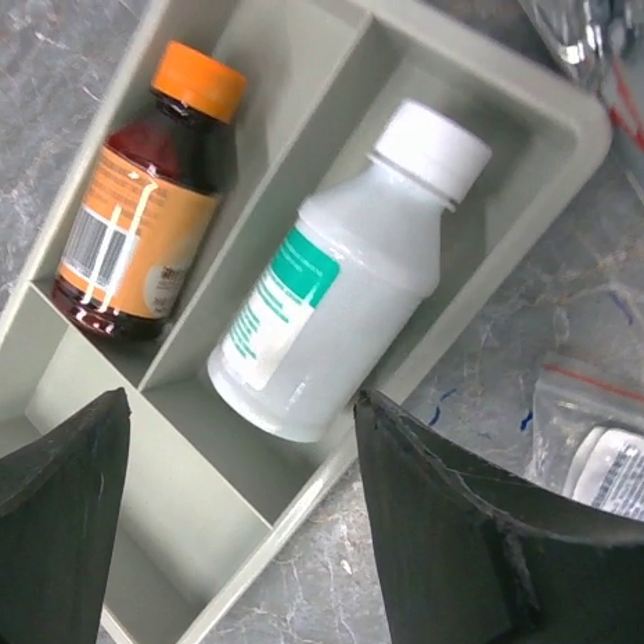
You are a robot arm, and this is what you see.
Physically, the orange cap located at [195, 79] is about 28 mm in length.
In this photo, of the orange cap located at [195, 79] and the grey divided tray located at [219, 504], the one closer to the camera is the orange cap.
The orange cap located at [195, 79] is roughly 16 mm across.
